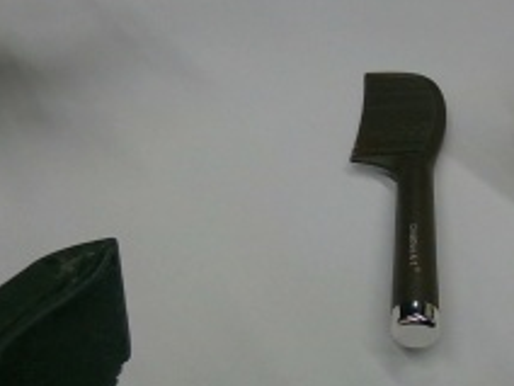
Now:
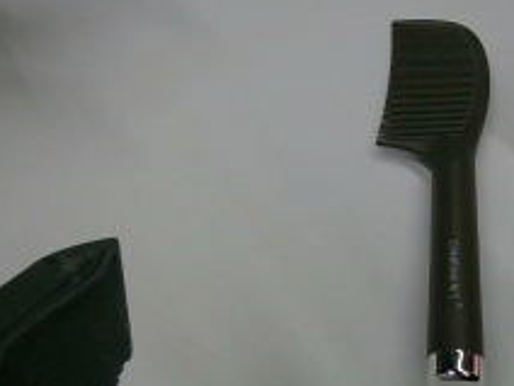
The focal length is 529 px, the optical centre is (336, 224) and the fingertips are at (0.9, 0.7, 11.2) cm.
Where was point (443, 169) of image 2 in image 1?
[405, 175]
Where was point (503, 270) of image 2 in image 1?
[459, 259]
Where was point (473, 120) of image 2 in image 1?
[431, 142]
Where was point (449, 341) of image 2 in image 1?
[409, 297]
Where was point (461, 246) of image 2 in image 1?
[420, 227]
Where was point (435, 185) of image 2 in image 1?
[399, 191]
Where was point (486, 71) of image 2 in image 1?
[443, 109]
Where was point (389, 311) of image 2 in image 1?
[359, 287]
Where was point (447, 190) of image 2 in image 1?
[408, 189]
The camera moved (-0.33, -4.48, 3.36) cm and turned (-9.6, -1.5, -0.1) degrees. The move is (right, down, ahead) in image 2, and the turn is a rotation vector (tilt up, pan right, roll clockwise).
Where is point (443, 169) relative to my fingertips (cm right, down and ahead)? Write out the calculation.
In image 1: (405, 175)
Lens distortion: small
Corrected for the turn = (405, 175) rotated by (9.6, 1.5, 0.1) degrees = (422, 83)
Parallax in y = 83 − 169 = -86 px
Pixels from centre = 83 − 224 = -141 px
Depth = (focal length × move down − pixels from centre × move ahead) ÷ parallax = (529 × (-4.48) − (-141) × 3.36) ÷ (-86) = (-2369.92 − (-473.76)) ÷ (-86) = -1896.16 ÷ (-86) = 22.0 cm
Right of the camera = (x − centre x) × depth ÷ focal length = (443 − 336) × 22.0 ÷ 529 = 4.4 cm
Down from the camera = (y − centre y) × depth ÷ focal length = (169 − 224) × 22.0 ÷ 529 = -2.3 cm
Offset = (right, down, depth) − fingertips = (4.4, -2.3, 22.0) − (0.9, 0.7, 11.2) = (3.5, -3.0, 10.8) cm
Between the fingers? no
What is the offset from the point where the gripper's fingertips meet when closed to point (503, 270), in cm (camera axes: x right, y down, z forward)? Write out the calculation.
In image 1: (459, 259)
Lens distortion: small
Corrected for the turn = (459, 259) rotated by (9.6, 1.5, 0.1) degrees = (474, 170)
Parallax in y = 170 − 270 = -100 px
Pixels from centre = 170 − 224 = -54 px
Depth = (focal length × move down − pixels from centre × move ahead) ÷ parallax = (529 × (-4.48) − (-54) × 3.36) ÷ (-100) = (-2369.92 − (-181.44)) ÷ (-100) = -2188.48 ÷ (-100) = 21.9 cm
Right of the camera = (x − centre x) × depth ÷ focal length = (503 − 336) × 21.9 ÷ 529 = 6.9 cm
Down from the camera = (y − centre y) × depth ÷ focal length = (270 − 224) × 21.9 ÷ 529 = 1.9 cm
Offset = (right, down, depth) − fingertips = (6.9, 1.9, 21.9) − (0.9, 0.7, 11.2) = (6.0, 1.2, 10.7) cm
Between the fingers? no
